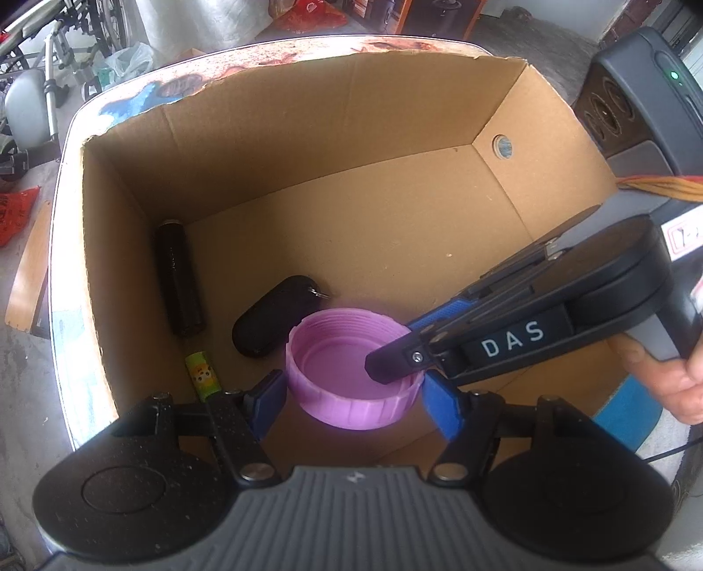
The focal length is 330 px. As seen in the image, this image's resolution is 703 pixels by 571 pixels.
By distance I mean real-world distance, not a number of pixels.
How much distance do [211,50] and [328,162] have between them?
3.683ft

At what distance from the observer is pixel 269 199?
24.4 cm

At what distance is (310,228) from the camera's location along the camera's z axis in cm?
24.2

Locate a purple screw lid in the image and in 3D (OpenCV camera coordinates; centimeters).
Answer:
[347,365], at (-0.3, 3.4, 16.2)

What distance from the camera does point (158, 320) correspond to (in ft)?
0.553

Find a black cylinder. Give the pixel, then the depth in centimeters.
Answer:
(180, 281), 19.8 centimeters

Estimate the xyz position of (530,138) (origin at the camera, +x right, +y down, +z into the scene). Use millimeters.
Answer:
(153, -138, 231)

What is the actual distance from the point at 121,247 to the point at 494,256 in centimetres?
27.2

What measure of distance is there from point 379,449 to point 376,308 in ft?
0.322

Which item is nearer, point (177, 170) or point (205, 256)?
point (177, 170)

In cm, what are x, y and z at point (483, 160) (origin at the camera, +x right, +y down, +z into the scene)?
(13.3, -14.0, 29.5)

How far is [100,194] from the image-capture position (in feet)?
0.398

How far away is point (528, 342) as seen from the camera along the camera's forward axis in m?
0.086

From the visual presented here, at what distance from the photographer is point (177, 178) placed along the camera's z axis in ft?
0.602

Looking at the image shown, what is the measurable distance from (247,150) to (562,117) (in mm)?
239

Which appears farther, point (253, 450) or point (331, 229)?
point (331, 229)

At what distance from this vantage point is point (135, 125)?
0.426 ft

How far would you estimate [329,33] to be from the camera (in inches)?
41.21

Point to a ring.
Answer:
[268, 321]

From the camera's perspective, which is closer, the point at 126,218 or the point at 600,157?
the point at 126,218

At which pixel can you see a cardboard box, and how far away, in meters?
[308,132], 0.206 meters

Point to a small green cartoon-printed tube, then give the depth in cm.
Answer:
[202, 374], 18.2 cm
